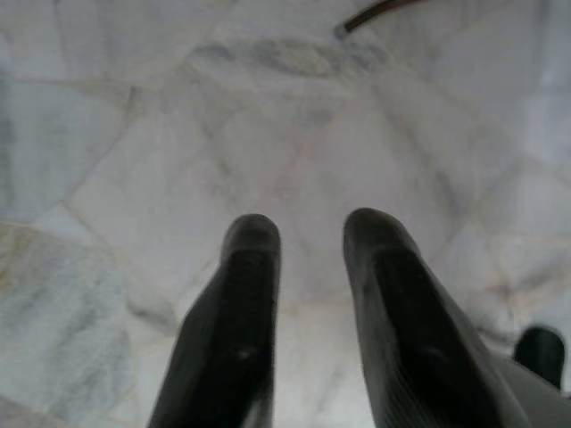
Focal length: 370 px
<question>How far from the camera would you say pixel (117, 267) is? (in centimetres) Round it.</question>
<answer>70 cm</answer>
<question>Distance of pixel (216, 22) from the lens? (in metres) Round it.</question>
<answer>0.77 m</answer>
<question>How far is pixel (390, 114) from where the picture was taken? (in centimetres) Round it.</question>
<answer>67 cm</answer>
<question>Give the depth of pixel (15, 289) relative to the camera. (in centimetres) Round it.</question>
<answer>72 cm</answer>
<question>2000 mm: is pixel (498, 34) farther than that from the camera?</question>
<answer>no</answer>
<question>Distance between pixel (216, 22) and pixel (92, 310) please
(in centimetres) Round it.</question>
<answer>64 cm</answer>
